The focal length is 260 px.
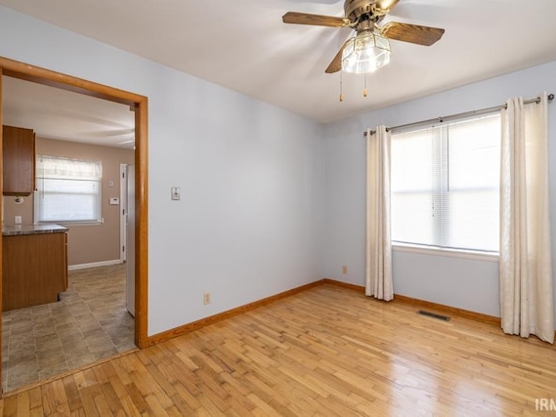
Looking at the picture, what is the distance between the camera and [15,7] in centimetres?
174

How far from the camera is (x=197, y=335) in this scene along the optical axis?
2.62 m

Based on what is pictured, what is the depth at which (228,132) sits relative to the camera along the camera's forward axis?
3087 millimetres

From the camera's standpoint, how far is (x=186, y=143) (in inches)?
106

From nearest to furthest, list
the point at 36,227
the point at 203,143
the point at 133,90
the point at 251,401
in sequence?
the point at 251,401 → the point at 133,90 → the point at 203,143 → the point at 36,227

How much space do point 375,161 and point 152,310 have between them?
3240 millimetres

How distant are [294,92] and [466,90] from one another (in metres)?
1.95

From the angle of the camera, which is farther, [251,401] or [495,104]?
[495,104]

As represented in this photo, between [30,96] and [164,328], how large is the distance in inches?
125

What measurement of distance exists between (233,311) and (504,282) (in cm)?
289

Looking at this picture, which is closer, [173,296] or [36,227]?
[173,296]

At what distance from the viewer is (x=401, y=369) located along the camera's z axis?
210cm

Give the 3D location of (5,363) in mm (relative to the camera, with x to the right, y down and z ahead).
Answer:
(-2194, 1248, 2056)

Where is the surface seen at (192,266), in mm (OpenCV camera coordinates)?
(-902, 600, 2733)

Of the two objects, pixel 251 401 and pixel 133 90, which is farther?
pixel 133 90

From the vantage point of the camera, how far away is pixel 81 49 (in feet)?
6.72

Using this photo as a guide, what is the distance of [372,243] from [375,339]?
4.71 ft

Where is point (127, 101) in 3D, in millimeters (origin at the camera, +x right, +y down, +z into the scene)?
(-1345, -959, 2316)

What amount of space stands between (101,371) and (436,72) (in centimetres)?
407

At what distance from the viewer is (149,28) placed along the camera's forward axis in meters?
2.00

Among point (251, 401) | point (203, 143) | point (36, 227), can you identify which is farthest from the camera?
point (36, 227)

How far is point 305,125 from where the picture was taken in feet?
13.6

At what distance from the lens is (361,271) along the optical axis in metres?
3.99
